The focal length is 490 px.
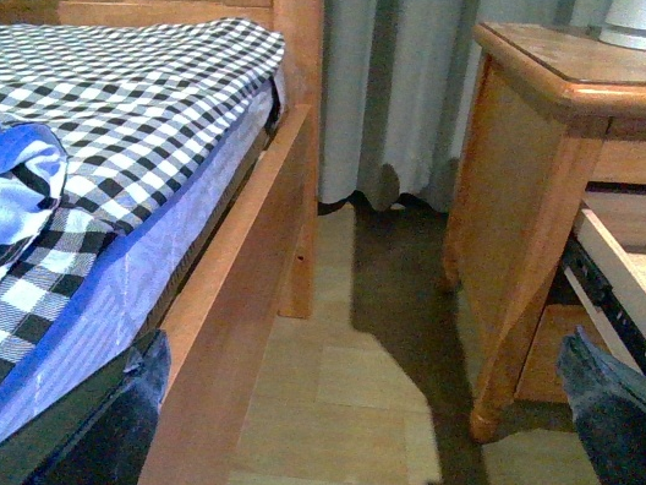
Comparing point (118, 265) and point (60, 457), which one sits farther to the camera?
point (118, 265)

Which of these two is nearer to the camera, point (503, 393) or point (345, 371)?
point (503, 393)

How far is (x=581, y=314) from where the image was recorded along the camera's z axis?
20.93 inches

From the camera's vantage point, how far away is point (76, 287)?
0.175m

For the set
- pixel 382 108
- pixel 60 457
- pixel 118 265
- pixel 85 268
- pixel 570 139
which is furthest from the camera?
pixel 382 108

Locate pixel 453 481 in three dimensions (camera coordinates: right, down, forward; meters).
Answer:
(0.166, 0.304, 0.615)

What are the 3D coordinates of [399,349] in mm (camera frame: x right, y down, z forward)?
(128, 179, 816)

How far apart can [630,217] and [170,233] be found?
0.426 m

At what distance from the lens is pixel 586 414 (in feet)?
0.302

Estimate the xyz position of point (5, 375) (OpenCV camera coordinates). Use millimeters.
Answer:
(-97, 41, 146)

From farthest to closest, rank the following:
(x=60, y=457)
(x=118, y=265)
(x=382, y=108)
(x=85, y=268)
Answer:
(x=382, y=108) → (x=118, y=265) → (x=85, y=268) → (x=60, y=457)

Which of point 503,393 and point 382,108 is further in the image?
point 382,108

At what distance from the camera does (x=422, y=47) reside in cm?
97.9

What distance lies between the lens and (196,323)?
272 mm

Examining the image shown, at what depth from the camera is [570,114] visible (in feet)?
1.383

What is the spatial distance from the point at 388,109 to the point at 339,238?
0.993 feet

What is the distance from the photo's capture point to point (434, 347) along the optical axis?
0.822 meters

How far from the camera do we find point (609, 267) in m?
0.403

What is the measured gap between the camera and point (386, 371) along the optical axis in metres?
0.771

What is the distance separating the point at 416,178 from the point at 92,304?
1.025 m

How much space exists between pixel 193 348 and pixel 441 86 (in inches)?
36.55

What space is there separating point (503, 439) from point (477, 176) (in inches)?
14.75

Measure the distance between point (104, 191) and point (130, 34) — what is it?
1.241 ft
